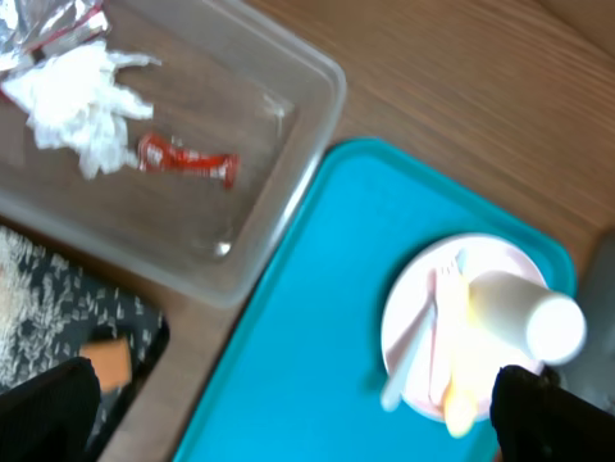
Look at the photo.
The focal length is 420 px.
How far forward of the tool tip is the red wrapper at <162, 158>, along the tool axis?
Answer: Roughly 25.8 centimetres ahead of the tips.
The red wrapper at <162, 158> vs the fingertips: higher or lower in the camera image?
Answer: The red wrapper at <162, 158> is higher in the camera image.
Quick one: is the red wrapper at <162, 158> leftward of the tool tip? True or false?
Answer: true
